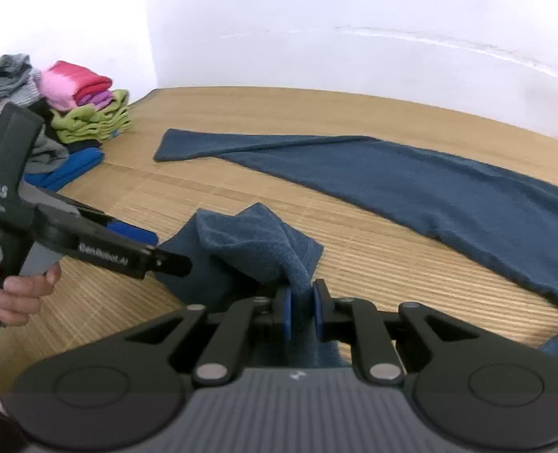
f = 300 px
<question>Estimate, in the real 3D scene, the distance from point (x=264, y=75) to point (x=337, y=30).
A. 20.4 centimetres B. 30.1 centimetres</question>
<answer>A</answer>
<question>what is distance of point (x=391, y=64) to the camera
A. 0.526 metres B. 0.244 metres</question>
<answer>A</answer>
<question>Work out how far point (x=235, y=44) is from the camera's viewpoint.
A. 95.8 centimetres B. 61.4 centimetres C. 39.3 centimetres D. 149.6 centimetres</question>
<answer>B</answer>
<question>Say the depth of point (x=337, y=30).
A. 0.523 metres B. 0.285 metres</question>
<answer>A</answer>
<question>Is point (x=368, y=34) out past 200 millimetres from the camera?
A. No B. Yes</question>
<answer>B</answer>
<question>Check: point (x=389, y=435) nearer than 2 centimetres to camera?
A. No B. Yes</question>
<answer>A</answer>
